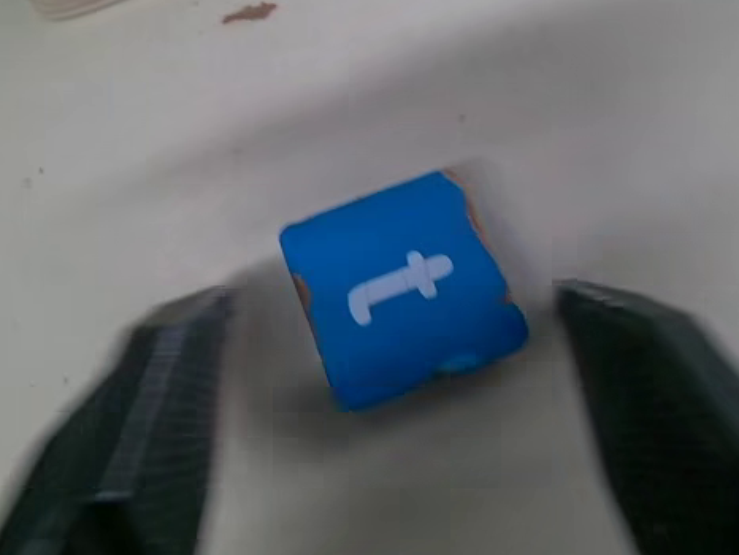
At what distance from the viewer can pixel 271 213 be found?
0.363ft

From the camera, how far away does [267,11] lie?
11.8 cm

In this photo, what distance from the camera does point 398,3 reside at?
0.119 metres

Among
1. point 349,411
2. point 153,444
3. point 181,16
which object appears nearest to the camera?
point 153,444

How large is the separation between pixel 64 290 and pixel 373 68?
0.069m

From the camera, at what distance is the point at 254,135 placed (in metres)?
0.114

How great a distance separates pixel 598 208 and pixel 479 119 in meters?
0.026

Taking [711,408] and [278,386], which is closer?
[711,408]

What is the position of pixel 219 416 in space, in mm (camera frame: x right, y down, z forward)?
(-24, 22, 100)

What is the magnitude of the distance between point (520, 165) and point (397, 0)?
0.040m

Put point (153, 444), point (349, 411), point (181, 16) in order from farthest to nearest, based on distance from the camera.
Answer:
1. point (181, 16)
2. point (349, 411)
3. point (153, 444)

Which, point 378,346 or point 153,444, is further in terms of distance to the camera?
point 378,346

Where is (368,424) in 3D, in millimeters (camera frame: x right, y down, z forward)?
(0, 23, 101)

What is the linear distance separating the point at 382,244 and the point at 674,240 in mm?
50

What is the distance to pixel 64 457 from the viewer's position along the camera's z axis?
0.205 ft

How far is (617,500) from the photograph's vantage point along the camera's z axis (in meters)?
0.084

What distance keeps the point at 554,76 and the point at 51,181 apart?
94mm

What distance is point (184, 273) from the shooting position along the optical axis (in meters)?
0.108

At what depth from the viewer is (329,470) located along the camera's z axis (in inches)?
3.83

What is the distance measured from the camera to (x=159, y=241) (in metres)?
0.109

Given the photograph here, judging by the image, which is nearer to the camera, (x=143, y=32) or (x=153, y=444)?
(x=153, y=444)

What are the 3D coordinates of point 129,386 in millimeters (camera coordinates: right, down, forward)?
(-27, 12, 69)

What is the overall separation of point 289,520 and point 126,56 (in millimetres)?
89
